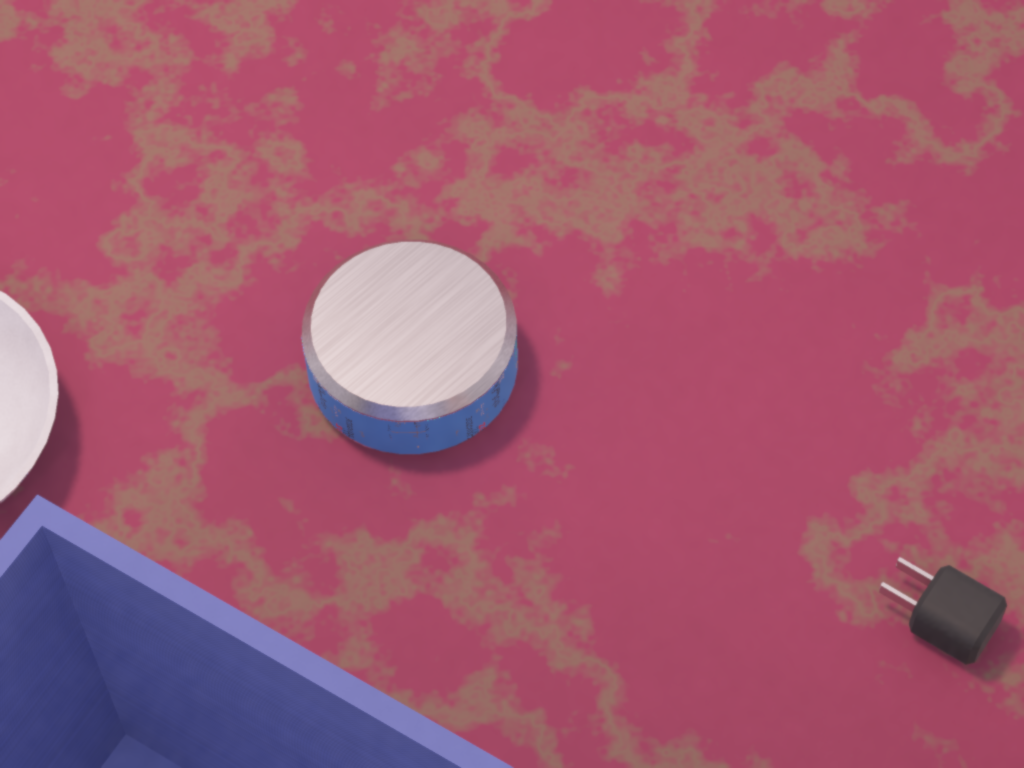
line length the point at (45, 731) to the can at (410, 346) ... 0.21 m.
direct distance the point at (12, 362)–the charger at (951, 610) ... 0.38 m.
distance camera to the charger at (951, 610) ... 0.86 m.
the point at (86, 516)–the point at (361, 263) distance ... 0.15 m.
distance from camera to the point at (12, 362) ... 0.93 m.
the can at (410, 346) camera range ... 0.91 m.
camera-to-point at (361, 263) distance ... 0.93 m.
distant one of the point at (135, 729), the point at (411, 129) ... The point at (411, 129).
